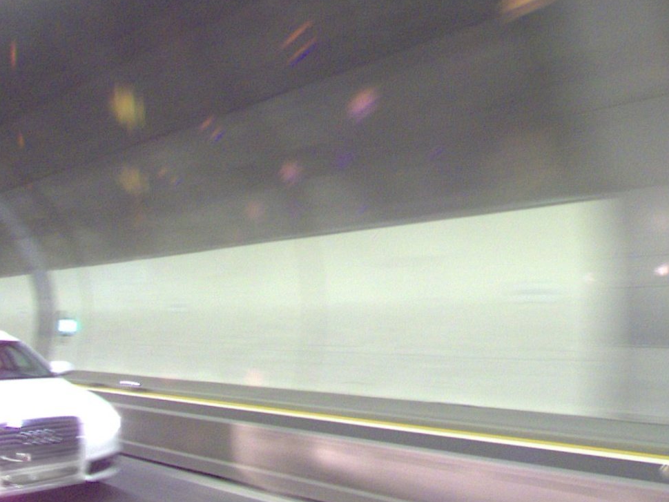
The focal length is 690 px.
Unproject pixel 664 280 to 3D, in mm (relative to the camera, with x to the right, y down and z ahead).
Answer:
(4365, 362, 8752)

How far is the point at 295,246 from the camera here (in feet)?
46.1

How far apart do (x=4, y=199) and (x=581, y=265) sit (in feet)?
59.5

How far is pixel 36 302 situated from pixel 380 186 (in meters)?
16.0

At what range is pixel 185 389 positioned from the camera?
583 inches

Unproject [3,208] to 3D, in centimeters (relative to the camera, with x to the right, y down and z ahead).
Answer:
(-1000, -120, 2221)

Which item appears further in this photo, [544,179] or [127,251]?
[127,251]

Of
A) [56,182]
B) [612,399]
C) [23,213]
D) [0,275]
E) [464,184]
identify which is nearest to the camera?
[612,399]

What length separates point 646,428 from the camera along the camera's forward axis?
801 centimetres

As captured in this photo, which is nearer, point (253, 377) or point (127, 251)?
point (253, 377)

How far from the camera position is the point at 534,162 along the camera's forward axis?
387 inches

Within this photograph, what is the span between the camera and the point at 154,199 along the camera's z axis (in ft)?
54.9

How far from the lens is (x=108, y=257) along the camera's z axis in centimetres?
1957

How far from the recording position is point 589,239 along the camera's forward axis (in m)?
9.50

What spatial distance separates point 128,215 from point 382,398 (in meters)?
9.20

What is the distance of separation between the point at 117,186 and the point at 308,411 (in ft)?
28.6

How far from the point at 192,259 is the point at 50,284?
27.2 ft

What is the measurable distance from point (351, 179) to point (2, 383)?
659 centimetres

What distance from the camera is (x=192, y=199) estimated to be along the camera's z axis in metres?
15.8

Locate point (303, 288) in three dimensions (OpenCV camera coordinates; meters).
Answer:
(-0.60, 0.74, 13.99)

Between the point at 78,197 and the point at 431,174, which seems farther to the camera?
the point at 78,197

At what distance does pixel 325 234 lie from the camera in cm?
1329

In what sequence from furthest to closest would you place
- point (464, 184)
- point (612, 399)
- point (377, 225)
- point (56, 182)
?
point (56, 182) > point (377, 225) > point (464, 184) > point (612, 399)
